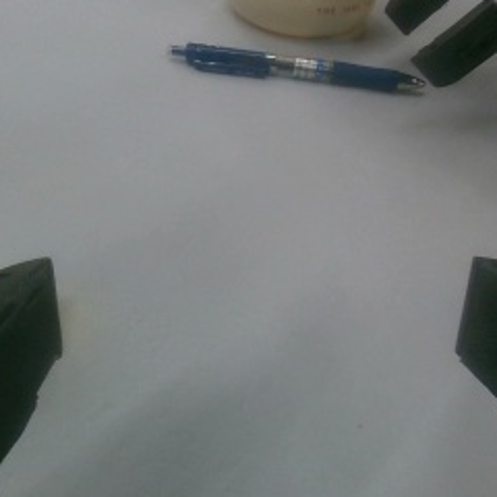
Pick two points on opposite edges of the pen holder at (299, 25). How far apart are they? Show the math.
True size ≈ 8.2 cm
Edges: (243, 18), (367, 18)
Apparent size = 367 - 243 = 124 px
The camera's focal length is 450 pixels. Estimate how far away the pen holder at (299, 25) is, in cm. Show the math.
Depth = focal length * true size / apparent size = 450 * 8.2 / 124 = 29.8 cm
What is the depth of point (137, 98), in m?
0.23
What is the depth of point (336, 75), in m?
0.25
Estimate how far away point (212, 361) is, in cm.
14.1
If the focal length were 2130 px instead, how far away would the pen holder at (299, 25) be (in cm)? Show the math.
Depth = focal length * true size / apparent size = 2130 * 8.2 / 124 = 140.9 cm
